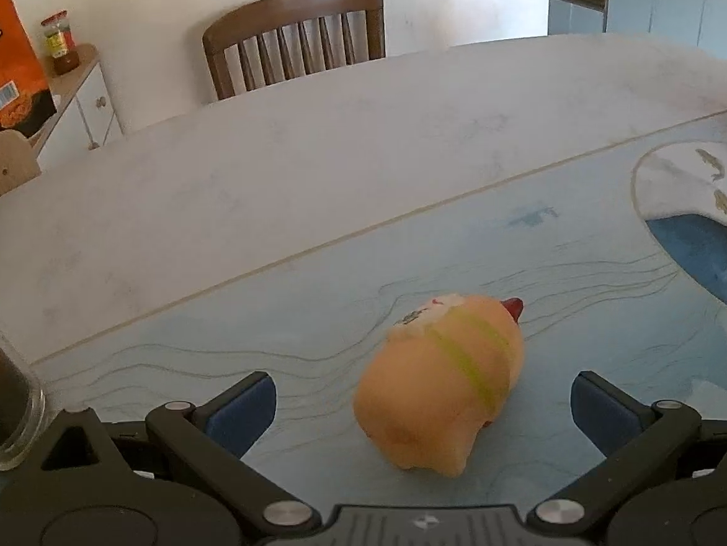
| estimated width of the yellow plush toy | 4.7cm |
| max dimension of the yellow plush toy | 7.2cm |
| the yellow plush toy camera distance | 14.8cm |
